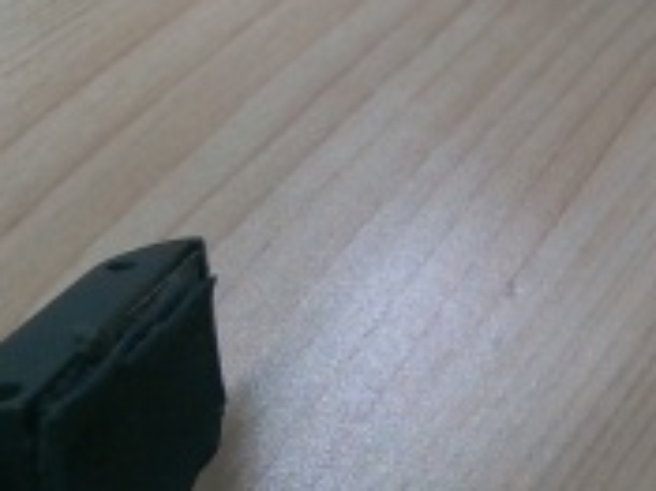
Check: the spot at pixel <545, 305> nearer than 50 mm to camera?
No.
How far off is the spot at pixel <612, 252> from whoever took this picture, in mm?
I'd estimate 121 mm.
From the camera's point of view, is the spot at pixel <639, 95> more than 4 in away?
Yes.
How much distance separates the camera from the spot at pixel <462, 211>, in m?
Approximately 0.127 m.
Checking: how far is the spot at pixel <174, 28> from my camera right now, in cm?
15.0 cm.
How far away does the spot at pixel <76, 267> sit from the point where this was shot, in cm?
Estimated at 12.7 cm.
